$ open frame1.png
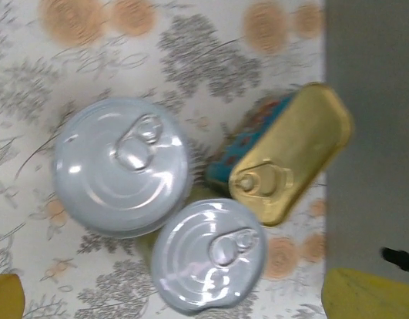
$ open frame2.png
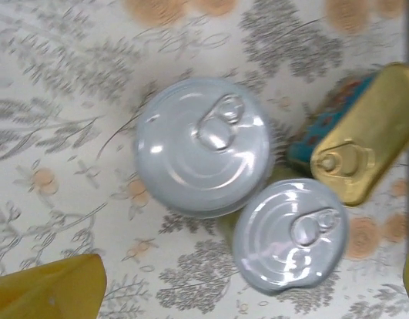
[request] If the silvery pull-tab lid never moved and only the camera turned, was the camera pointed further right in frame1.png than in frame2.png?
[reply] yes
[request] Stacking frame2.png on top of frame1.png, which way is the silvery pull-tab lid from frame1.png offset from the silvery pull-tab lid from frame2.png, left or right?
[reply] left
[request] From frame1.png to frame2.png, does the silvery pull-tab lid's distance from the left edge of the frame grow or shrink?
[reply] grow
